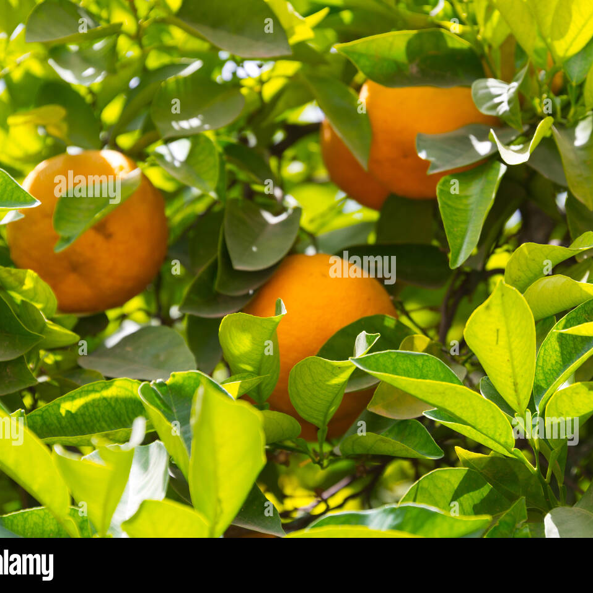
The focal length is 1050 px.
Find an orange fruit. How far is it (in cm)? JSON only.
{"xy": [316, 325], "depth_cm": 49.0}
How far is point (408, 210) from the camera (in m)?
0.58
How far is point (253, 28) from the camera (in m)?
0.52
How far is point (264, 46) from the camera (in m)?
0.51
